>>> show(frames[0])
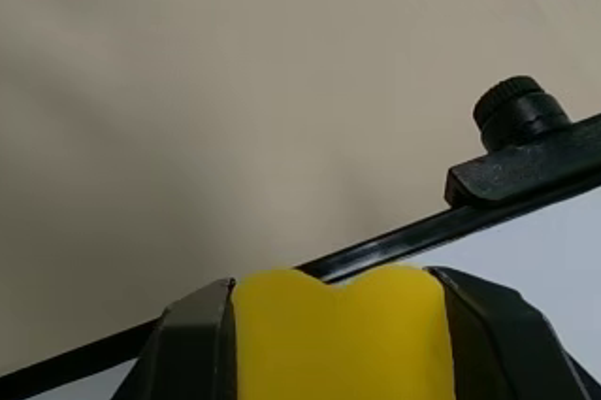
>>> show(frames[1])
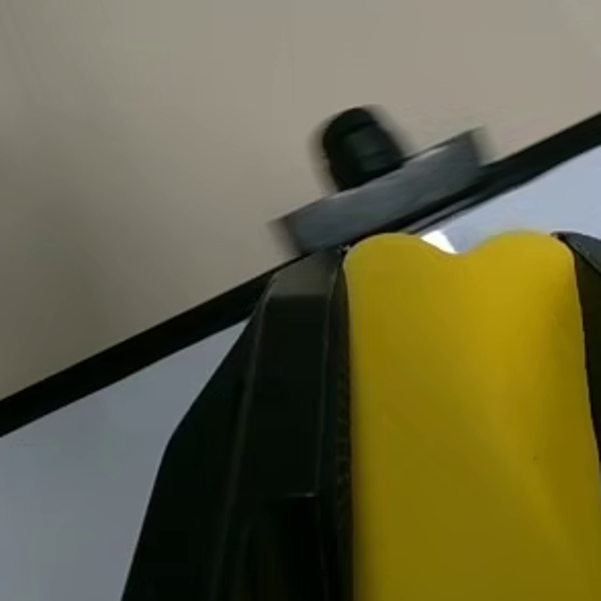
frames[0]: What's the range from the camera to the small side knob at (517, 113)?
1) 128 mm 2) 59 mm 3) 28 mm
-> 1
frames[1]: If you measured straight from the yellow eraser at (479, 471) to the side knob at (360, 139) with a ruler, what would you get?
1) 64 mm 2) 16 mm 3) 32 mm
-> 1
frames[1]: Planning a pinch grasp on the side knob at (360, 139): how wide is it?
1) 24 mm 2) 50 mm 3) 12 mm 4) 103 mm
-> 3
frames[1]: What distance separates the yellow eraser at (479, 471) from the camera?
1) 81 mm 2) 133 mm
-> 1
